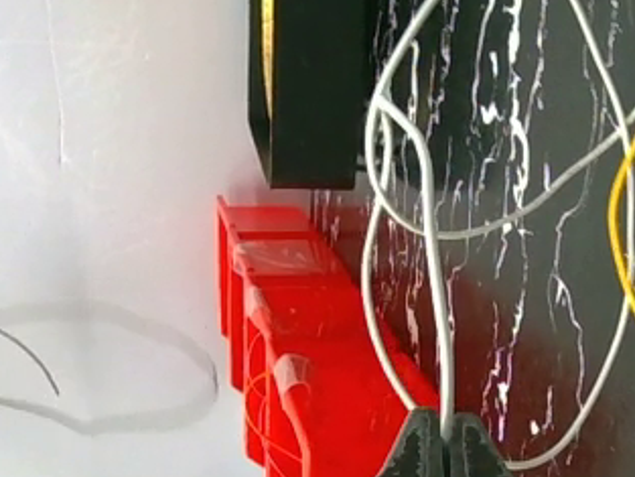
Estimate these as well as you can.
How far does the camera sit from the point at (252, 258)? roughly 58.6 centimetres
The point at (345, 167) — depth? roughly 47.5 centimetres
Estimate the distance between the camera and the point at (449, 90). roughly 38.0 centimetres
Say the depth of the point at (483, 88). roughly 34.0 centimetres
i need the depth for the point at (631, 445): roughly 22.6 centimetres
